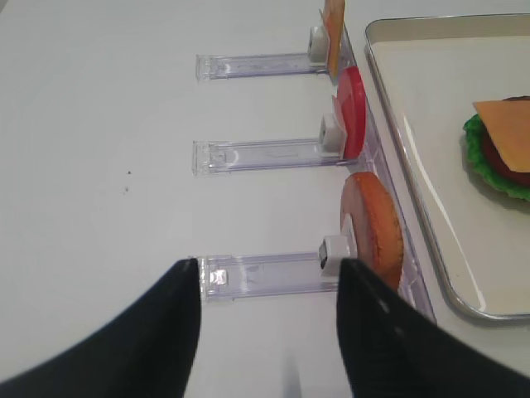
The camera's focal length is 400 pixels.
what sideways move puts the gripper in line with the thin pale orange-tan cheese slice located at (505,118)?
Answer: Right by 21.4 centimetres.
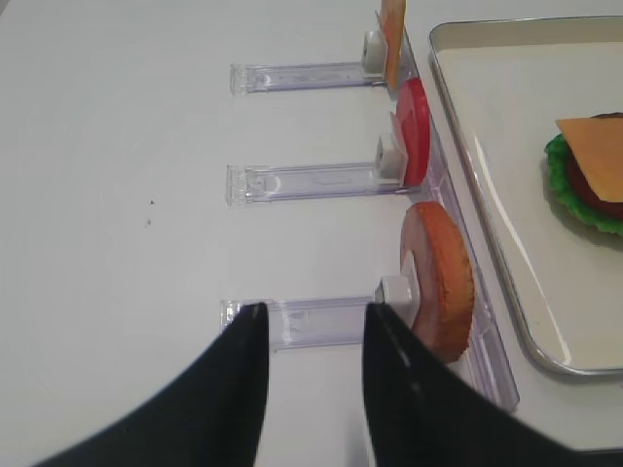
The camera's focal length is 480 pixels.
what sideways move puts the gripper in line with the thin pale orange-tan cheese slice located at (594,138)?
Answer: Right by 21.4 centimetres.
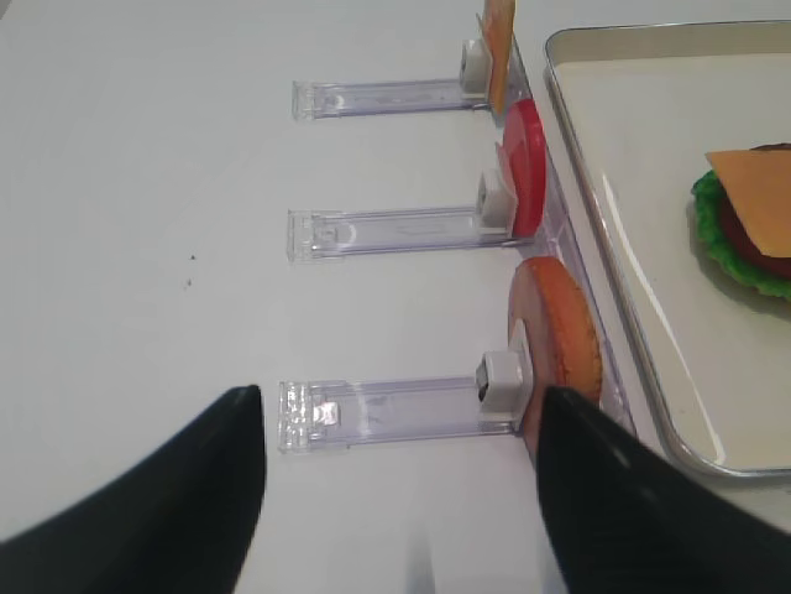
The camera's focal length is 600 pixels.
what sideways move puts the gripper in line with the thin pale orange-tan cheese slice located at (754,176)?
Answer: Right by 21.4 centimetres.
